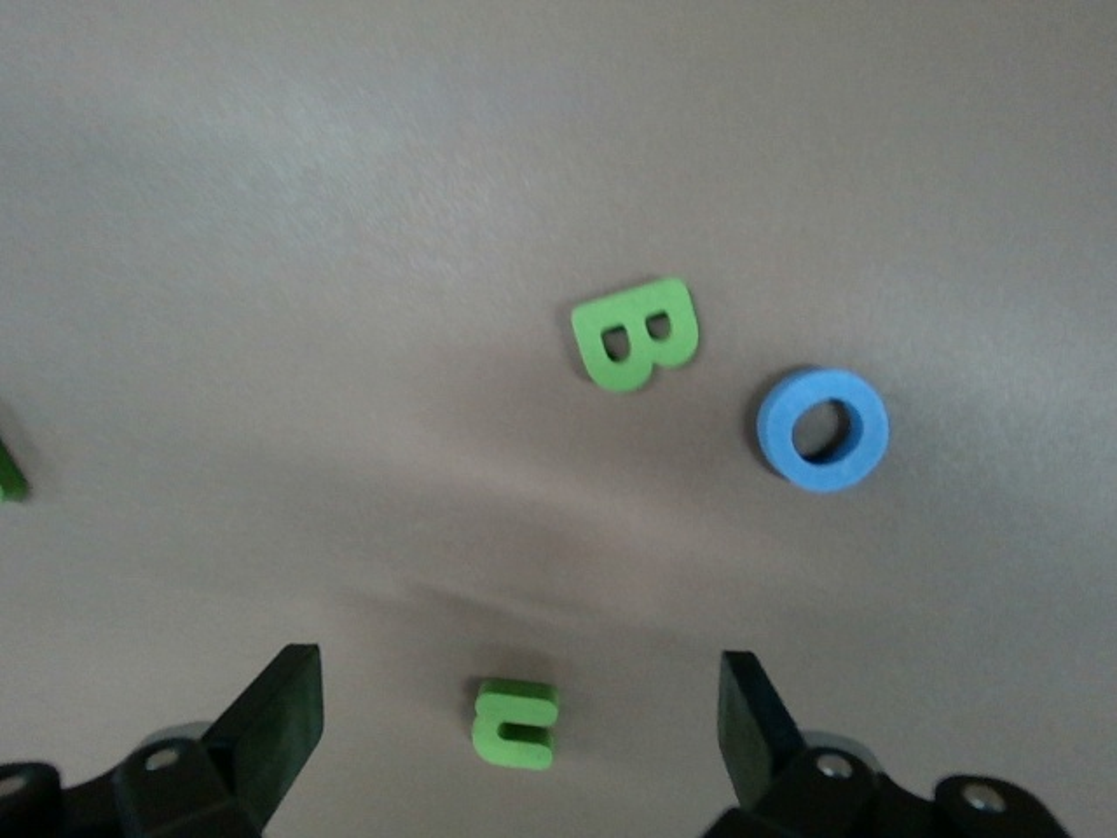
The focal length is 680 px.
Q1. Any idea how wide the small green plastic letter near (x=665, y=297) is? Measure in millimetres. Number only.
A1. 31

